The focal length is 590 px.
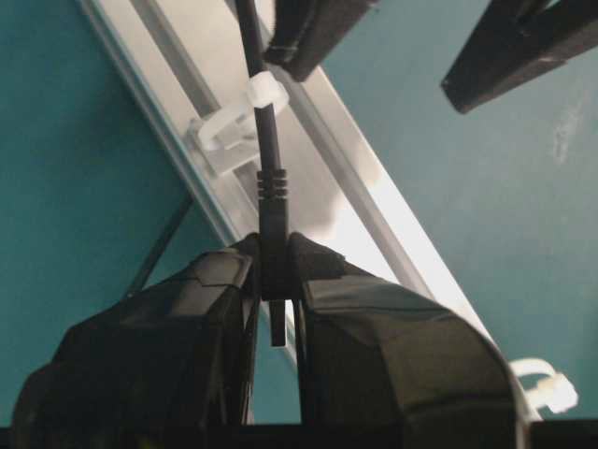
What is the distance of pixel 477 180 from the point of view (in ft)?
0.80

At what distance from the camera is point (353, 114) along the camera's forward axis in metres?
0.24

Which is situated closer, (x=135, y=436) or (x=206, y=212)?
(x=135, y=436)

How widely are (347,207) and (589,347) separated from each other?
0.12m

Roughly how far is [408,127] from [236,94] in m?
0.08

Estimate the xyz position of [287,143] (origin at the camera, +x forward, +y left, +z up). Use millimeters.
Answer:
(199, 0, 26)

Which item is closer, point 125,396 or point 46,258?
point 125,396

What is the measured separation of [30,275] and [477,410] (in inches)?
6.94

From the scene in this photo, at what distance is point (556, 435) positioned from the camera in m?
0.06

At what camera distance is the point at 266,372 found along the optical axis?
0.691 feet

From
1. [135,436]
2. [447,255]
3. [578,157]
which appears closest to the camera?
[135,436]

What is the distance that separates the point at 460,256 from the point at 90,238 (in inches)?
5.52

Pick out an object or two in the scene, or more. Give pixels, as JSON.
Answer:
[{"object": "USB cable", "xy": [266, 139]}]

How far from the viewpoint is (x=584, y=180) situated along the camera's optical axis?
0.26 m

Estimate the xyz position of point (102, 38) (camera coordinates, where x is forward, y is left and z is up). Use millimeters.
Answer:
(221, 69, 68)

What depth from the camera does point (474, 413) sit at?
0.06 metres

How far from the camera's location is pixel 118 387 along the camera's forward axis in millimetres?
66

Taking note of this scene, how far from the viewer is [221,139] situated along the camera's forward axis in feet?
0.61
